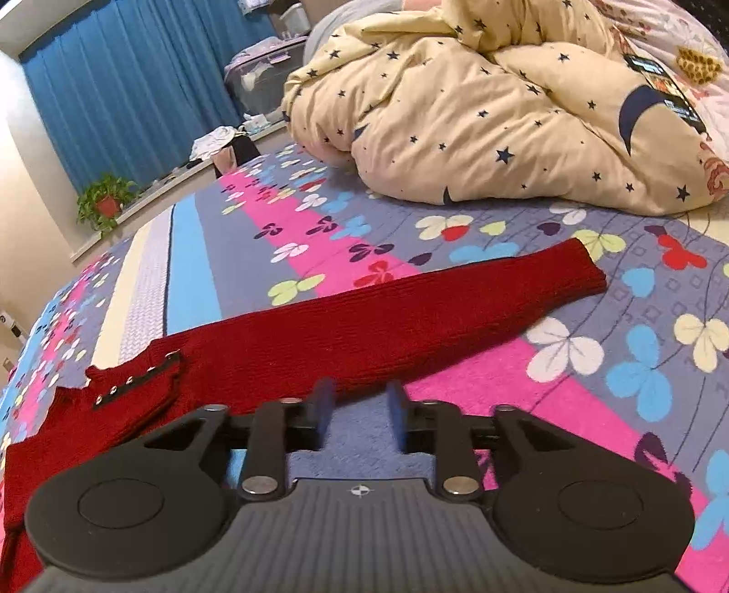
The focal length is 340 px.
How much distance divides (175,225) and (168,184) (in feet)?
3.000

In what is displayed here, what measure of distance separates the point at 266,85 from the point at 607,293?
2050 mm

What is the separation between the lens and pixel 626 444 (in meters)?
0.165

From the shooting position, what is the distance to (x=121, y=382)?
36.2 centimetres

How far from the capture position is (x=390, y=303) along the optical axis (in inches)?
13.04

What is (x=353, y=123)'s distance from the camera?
0.508 metres

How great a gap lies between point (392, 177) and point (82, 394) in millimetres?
601

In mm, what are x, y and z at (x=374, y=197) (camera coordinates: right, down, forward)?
(24, -199, 613)

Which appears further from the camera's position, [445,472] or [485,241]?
[485,241]

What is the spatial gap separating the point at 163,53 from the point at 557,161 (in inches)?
102.31

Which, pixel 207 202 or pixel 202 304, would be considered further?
pixel 207 202

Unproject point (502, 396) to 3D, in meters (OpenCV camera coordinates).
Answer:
(0.106, 0.069, 0.234)

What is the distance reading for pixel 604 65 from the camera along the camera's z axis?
280 millimetres

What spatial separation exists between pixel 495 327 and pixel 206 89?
255.0cm

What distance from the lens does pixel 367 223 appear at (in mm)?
536

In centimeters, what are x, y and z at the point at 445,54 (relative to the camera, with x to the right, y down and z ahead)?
(12.2, -36.4, 38.7)

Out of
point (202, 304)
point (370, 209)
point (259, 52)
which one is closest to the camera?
point (202, 304)

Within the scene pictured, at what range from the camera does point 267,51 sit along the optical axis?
60.84 inches

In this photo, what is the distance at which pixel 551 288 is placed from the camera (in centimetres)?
27.6

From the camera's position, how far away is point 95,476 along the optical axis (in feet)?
0.153

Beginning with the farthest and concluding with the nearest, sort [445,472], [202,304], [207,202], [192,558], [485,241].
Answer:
[207,202]
[202,304]
[485,241]
[445,472]
[192,558]

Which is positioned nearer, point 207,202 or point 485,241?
point 485,241

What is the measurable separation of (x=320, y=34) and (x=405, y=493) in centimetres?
95.1
